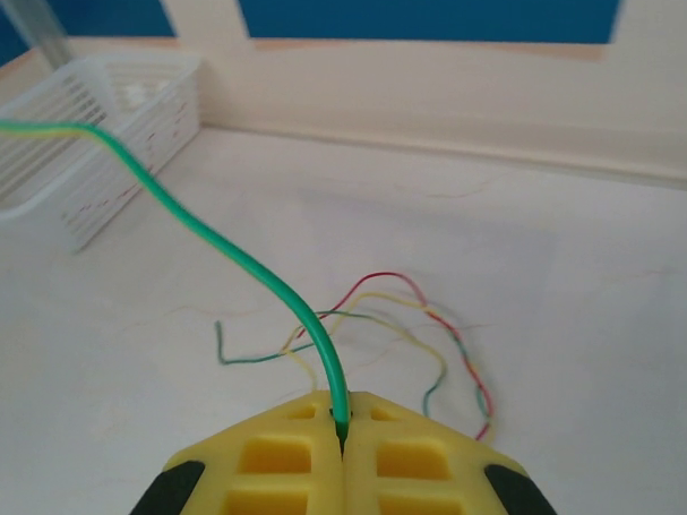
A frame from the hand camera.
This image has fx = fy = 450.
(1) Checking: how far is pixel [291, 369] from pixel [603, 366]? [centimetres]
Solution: Around 25.0cm.
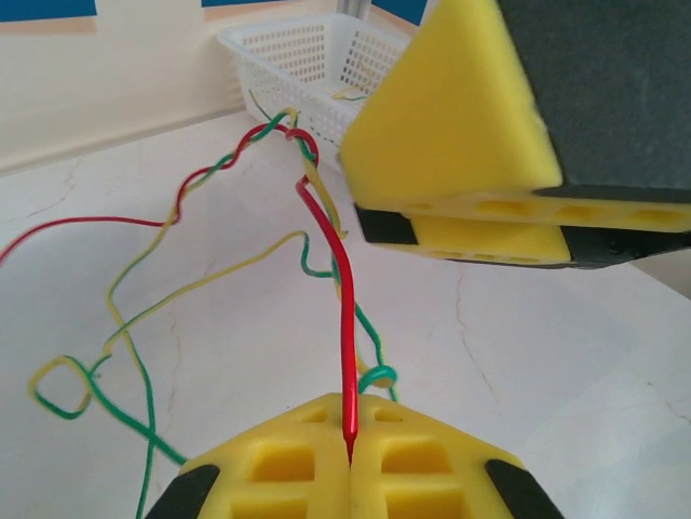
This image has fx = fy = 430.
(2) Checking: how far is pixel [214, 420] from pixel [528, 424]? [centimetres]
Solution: Around 25.1cm.
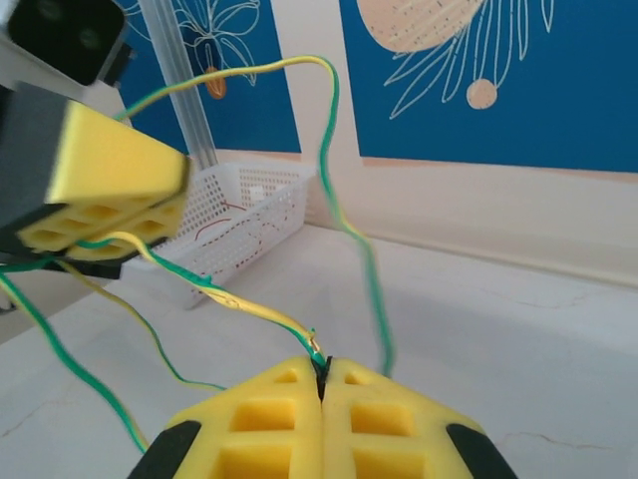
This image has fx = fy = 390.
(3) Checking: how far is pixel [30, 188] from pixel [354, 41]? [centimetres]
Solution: Around 50.7cm.
